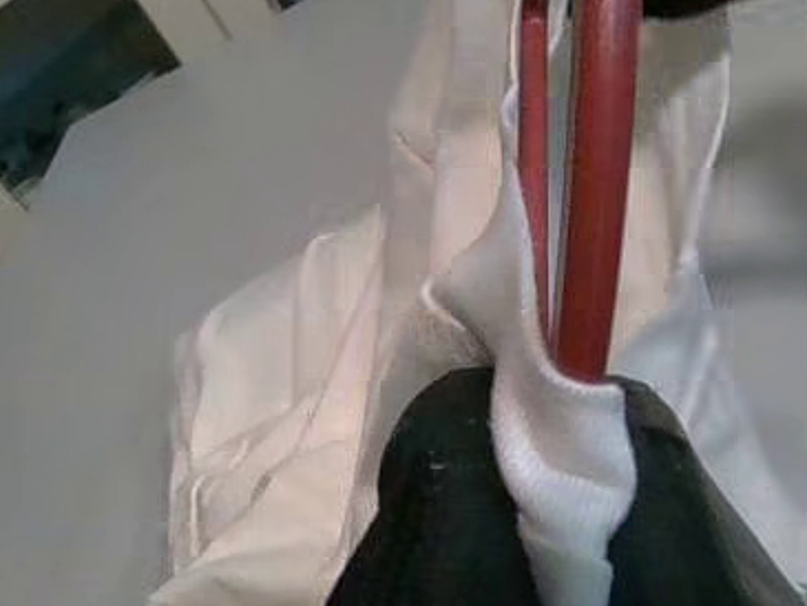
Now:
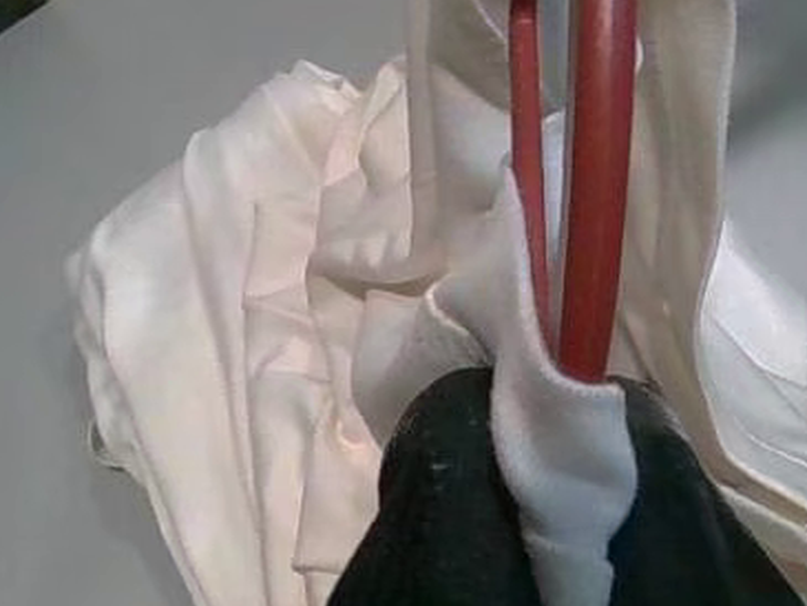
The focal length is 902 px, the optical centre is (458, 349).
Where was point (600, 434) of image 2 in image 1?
moved
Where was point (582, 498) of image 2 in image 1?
moved
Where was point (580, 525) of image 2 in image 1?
moved
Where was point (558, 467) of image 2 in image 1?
moved
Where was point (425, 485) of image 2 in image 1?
on the gripper
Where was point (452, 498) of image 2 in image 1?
on the gripper
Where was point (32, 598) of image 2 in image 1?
out of view
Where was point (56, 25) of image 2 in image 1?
[184, 89]
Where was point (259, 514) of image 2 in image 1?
out of view
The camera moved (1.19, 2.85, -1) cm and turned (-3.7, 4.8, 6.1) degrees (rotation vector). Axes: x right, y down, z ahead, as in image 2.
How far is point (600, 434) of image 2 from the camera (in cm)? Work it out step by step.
Same point in image 1: it moved, so can't triangulate
Depth by eye: about 6.5 cm
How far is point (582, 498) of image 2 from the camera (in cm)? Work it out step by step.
Same point in image 1: it moved, so can't triangulate
Depth by eye: about 6.4 cm
